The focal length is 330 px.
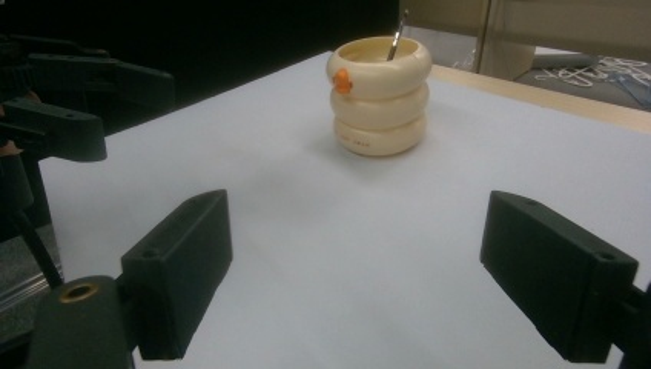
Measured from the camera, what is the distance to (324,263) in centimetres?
25.6

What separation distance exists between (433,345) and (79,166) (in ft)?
1.453

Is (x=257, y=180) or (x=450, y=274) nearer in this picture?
(x=450, y=274)

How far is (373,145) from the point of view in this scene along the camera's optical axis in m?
0.340

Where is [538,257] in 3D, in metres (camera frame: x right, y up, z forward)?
(0.051, -0.017, 0.079)

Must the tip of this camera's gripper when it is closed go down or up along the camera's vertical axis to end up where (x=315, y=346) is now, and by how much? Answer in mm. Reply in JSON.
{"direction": "down", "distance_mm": 94}

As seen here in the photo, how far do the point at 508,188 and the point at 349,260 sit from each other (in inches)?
6.37

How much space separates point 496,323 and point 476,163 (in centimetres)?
17.0

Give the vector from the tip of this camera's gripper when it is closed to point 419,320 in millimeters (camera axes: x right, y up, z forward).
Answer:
(52, -80, 100)

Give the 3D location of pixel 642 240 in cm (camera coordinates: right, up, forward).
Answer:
(22.9, -4.1, 24.0)

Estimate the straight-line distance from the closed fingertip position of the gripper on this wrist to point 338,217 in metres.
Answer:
0.181

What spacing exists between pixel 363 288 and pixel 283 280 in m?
0.059

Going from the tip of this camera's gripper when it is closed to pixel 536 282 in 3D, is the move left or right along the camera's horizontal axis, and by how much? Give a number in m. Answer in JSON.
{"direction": "right", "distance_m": 0.042}

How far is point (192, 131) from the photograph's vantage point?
454 millimetres

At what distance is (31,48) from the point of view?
0.692 feet

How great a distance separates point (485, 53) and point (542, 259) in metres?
2.022

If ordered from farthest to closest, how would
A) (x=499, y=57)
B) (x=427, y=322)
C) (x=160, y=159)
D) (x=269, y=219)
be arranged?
(x=499, y=57), (x=160, y=159), (x=269, y=219), (x=427, y=322)

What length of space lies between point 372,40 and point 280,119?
159 mm

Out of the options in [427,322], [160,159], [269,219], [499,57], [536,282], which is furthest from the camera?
[499,57]

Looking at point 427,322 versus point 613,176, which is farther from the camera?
point 613,176

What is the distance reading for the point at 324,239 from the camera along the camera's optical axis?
275 mm

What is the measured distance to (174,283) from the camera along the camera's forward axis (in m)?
0.066

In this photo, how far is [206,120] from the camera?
0.475 metres

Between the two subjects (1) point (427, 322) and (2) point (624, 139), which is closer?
(1) point (427, 322)

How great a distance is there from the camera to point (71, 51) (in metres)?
0.222

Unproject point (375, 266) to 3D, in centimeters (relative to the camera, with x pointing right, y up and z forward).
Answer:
(3.7, -6.1, 24.8)

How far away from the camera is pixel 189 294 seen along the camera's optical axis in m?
0.071
